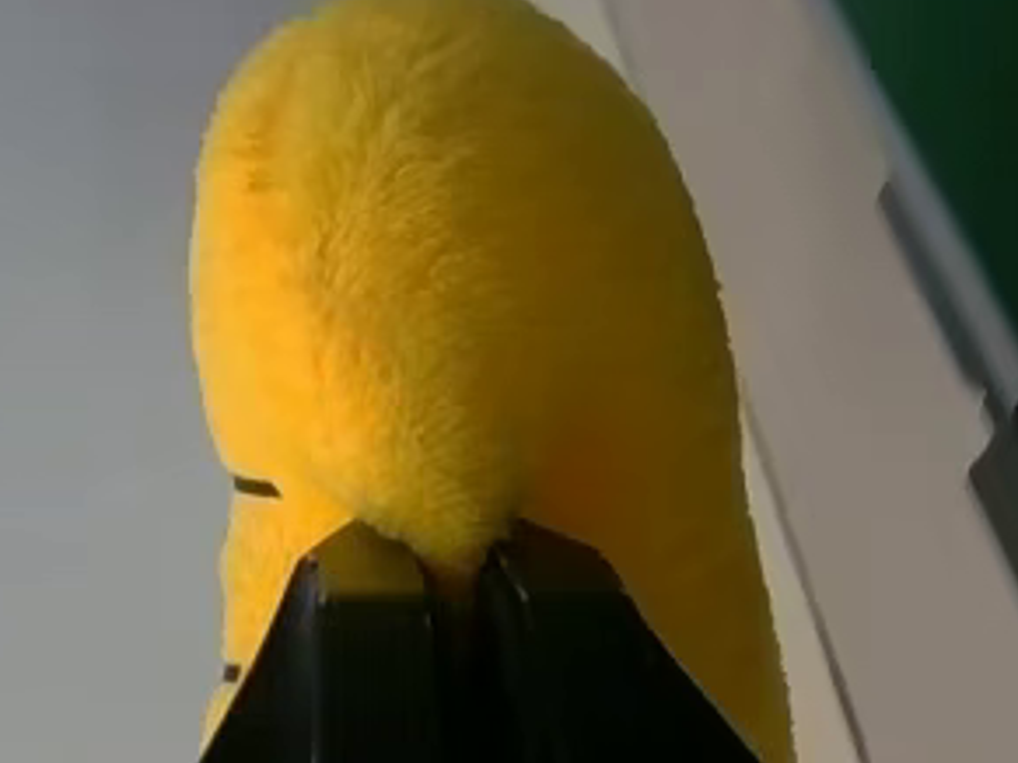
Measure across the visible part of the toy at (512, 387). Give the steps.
True size ≈ 4.0 cm
Edge pixels: (203, 398), (735, 380)
Apparent size = √((735 - 203)² + (398 - 380)²) = 532 px
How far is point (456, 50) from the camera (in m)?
0.096
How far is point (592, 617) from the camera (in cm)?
7.7
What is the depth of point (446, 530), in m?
0.090
